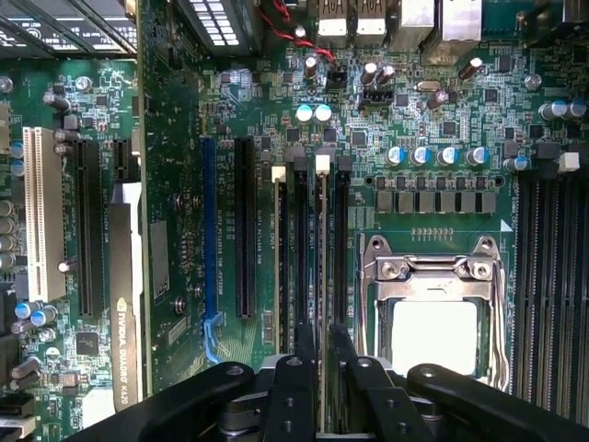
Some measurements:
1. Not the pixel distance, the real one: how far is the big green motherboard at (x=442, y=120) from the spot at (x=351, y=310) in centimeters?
About 10.8 cm.
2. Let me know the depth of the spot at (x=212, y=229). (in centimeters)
Roughly 18.6 cm.
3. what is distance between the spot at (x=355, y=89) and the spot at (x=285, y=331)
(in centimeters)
I get 12.8 cm.
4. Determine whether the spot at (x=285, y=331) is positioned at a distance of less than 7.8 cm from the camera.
Nope
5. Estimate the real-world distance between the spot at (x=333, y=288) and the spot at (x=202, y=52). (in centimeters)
Close to 13.4 cm.
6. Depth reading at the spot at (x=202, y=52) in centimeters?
The spot at (x=202, y=52) sits about 17.6 cm away.
